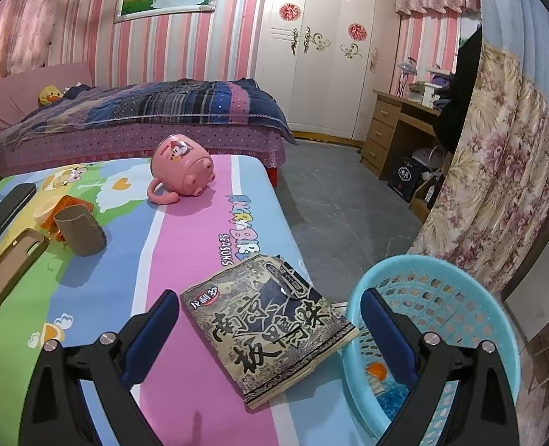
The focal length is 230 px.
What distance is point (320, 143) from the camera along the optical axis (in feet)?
7.95

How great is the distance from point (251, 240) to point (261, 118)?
2.765 ft

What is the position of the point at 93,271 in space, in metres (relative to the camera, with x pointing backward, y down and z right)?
(-0.183, 0.050, -0.186)

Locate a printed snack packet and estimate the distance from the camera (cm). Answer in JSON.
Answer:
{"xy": [267, 330], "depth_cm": 15.1}

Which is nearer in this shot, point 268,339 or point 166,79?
point 268,339

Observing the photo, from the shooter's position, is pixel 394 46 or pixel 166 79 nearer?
pixel 394 46

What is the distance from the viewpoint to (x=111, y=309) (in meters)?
0.16

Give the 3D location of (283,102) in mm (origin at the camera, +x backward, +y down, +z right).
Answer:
(-2175, -1238, 93)

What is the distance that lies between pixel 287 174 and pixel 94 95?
2.09 m

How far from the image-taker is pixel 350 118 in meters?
2.36

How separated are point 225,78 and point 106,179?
8.929 ft

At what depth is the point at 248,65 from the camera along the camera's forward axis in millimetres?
2369

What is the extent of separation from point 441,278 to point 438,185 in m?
1.40

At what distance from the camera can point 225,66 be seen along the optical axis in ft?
7.62

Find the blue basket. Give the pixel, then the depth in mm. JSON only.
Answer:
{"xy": [456, 277], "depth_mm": 236}

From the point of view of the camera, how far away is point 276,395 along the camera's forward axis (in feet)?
0.42

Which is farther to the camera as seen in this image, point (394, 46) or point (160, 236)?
point (394, 46)

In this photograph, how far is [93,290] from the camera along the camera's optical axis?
0.547ft

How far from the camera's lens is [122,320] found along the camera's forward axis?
15.5 centimetres
